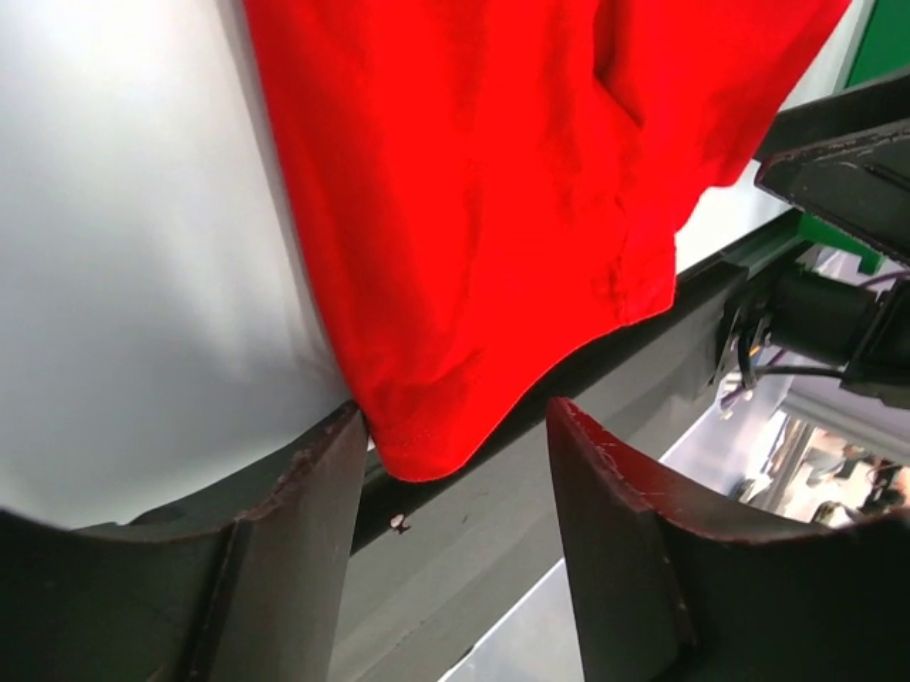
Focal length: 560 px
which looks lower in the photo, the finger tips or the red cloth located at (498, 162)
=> the finger tips
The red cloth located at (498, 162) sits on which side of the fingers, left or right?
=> right
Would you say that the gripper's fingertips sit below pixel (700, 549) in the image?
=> no
